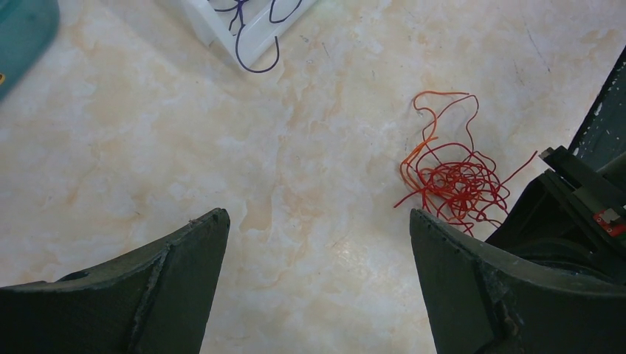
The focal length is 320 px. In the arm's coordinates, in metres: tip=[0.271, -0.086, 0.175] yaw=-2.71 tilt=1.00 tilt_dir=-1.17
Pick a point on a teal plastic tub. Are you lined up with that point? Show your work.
Teal plastic tub: pixel (29, 16)
Spot straight below the gripper: (309, 218)
Error right in the image: about -0.247 m
Error up in the image: about 0.176 m
Image right, in the arm's axes = (cos(yaw), sin(yaw)) = (cos(-2.71), sin(-2.71)) = (-0.908, -0.418)
Image up, in the arm's axes = (-sin(yaw), cos(yaw)) = (0.418, -0.908)
Move = error right * image right + error up * image up = -0.247 * (-0.908, -0.418) + 0.176 * (0.418, -0.908) = (0.298, -0.057) m
Target = tip + move = (0.271, -0.086) + (0.298, -0.057) = (0.569, -0.143) m
Length of the move = sqrt(0.298^2 + (-0.057)^2) = 0.303 m
Lined up (within 0.02 m)? 0.303 >= 0.02, so no
